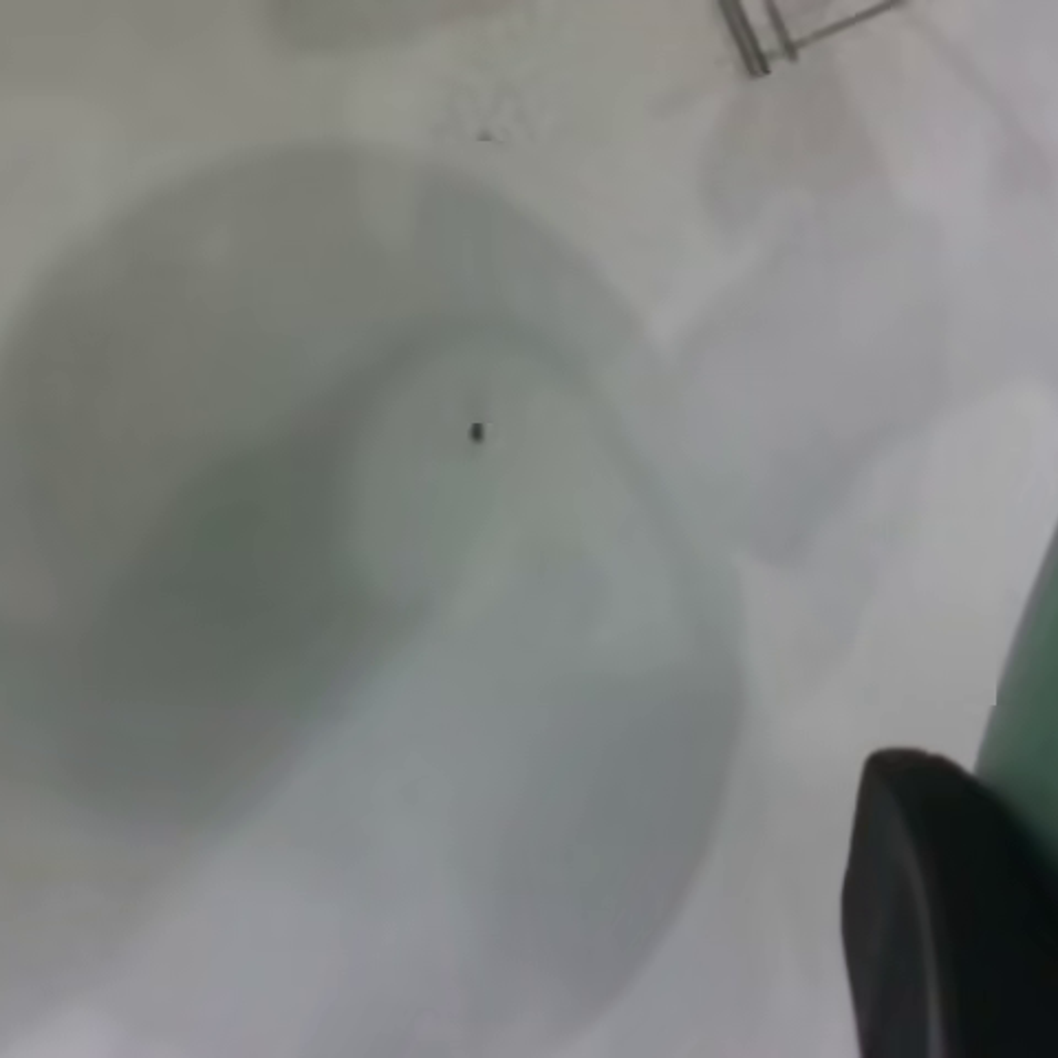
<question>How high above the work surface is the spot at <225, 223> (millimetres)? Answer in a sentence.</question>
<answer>It's 0 mm up.</answer>
